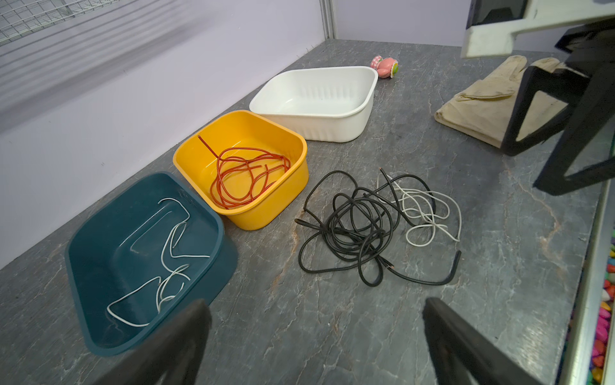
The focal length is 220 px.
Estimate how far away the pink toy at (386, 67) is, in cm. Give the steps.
Real size: about 6.3 cm
Edge pixels: (370, 65), (397, 69)
Size in the image = sqrt((397 - 370)^2 + (69 - 65)^2) = 27 px
Distance from the camera = focal length * real size / size in the image = 220 * 6.3 / 27 = 51.3 cm
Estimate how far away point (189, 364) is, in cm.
8.2
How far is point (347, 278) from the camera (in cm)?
25.9
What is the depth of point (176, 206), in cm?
39.6
